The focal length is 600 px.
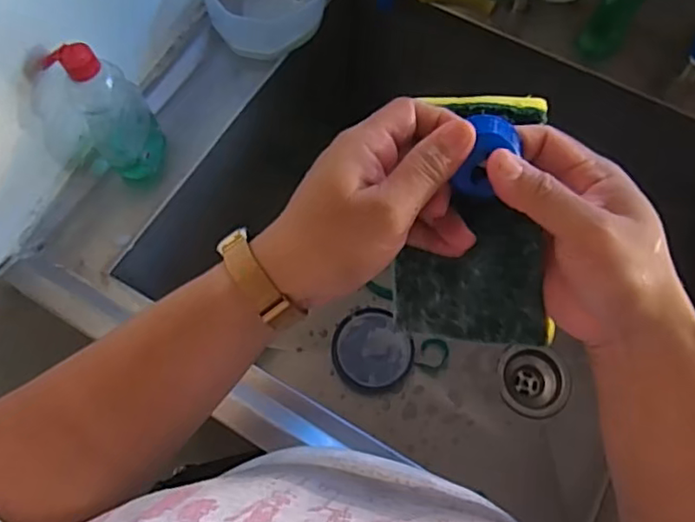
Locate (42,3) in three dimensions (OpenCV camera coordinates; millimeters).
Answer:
(-244, -208, 469)

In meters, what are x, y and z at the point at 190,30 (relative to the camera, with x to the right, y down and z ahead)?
(-0.175, -0.258, 0.652)

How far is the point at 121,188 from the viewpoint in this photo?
24.17 inches

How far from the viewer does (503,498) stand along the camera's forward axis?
844 mm

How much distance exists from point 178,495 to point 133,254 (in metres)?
0.381

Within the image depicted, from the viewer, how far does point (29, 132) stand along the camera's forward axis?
20.35 inches

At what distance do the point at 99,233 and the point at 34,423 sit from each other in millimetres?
328

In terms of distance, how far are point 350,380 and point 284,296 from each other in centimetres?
63.6

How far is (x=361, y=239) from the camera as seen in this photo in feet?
0.897

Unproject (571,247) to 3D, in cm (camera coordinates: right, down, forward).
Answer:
(10.4, -0.7, 27.4)

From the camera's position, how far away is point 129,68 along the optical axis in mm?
589

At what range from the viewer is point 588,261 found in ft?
0.894

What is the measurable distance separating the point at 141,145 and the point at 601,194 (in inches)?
17.53

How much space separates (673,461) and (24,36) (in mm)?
528

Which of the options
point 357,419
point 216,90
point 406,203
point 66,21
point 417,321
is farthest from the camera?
point 357,419

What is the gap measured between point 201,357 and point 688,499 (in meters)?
0.247

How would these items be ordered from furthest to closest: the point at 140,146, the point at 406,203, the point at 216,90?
1. the point at 216,90
2. the point at 140,146
3. the point at 406,203

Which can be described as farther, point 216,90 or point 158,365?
point 216,90

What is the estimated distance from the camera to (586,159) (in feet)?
0.978

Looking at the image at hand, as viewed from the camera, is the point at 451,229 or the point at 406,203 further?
the point at 451,229

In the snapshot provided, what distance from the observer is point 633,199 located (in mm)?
291

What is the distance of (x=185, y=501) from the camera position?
0.245 metres

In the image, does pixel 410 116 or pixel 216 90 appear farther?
pixel 216 90
